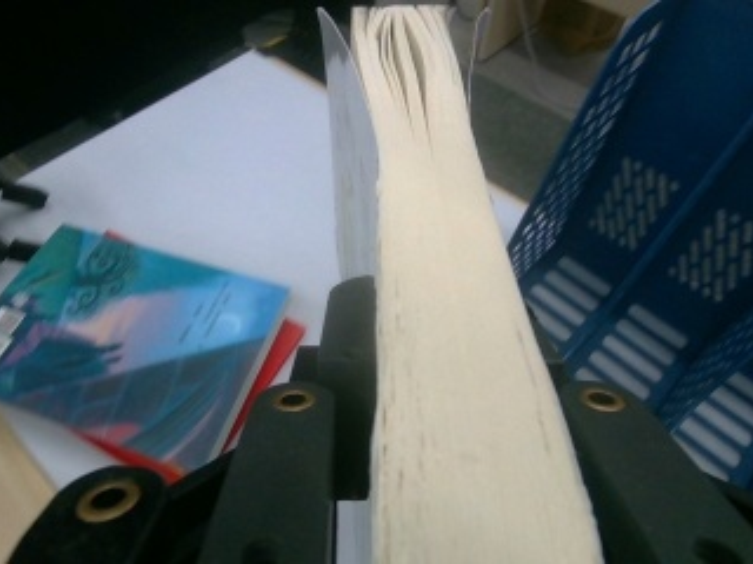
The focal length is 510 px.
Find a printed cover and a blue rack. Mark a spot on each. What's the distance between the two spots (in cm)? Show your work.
Printed cover: at (118, 341), depth ≈ 42.3 cm
Blue rack: at (690, 243), depth ≈ 42.6 cm
Difference in the image plane ≈ 48.4 cm
Depth difference = 42.6 - 42.3 = 0.3 cm
Total distance = √(difference in the image plane² + depth difference²) = √(48.4² + 0.3²) = 48.4 cm
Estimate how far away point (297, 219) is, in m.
0.559
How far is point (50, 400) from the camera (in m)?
0.396
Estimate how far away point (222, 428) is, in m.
0.389
